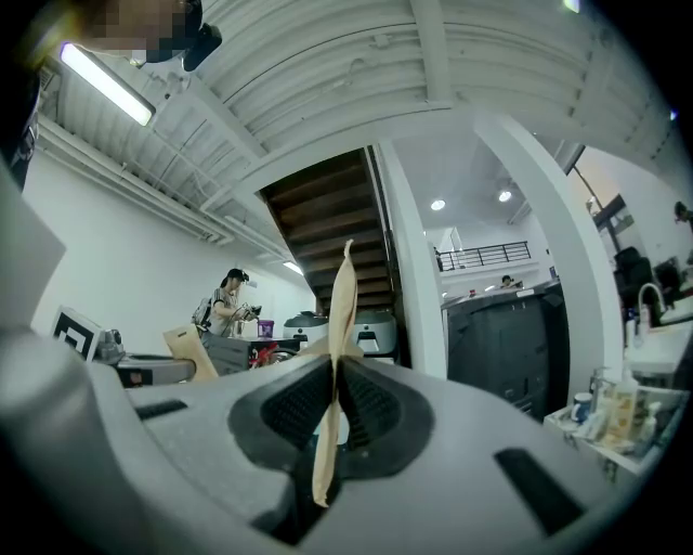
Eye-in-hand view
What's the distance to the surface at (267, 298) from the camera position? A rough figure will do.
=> 3.3 m
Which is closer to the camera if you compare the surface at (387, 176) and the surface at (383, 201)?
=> the surface at (387, 176)
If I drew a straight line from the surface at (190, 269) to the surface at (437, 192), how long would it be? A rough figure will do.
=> 6.4 m
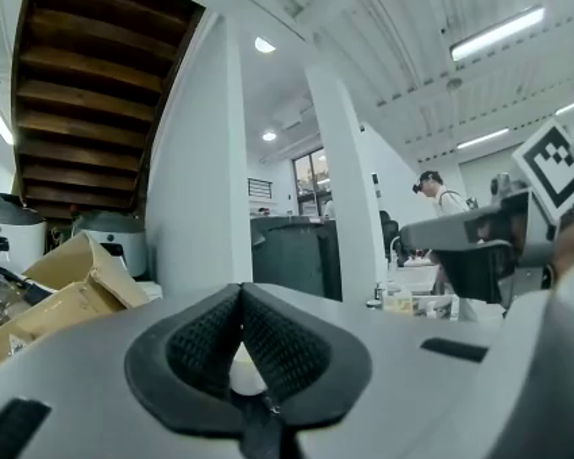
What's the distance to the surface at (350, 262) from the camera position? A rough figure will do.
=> 1.4 m
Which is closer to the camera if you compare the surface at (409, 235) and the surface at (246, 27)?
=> the surface at (409, 235)
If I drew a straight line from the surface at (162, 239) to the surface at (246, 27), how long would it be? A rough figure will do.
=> 1.8 m
